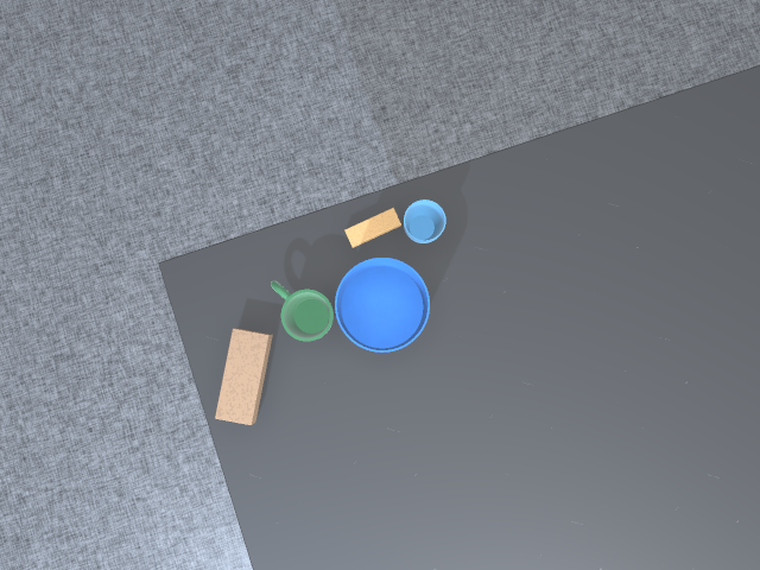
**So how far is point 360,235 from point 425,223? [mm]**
97 millimeters

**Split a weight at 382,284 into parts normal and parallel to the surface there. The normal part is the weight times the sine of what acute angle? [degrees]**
90°

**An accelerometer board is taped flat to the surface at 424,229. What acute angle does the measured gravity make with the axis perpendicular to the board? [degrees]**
1°

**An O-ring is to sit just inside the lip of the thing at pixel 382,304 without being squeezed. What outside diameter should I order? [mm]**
118 millimeters

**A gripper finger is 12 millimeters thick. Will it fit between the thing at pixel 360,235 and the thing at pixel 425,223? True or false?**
false

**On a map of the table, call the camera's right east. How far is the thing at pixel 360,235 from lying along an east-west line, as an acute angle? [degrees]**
25°

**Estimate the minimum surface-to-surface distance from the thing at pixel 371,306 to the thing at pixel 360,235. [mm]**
35 millimeters

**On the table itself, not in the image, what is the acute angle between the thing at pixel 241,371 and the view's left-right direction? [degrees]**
80°

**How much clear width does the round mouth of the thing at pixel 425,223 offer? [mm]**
54 millimeters

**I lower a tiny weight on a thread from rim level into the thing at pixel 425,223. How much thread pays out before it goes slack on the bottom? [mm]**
58 millimeters

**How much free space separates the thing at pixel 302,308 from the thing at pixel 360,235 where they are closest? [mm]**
82 millimeters

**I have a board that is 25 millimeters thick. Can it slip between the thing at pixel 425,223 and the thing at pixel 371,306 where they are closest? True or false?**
true

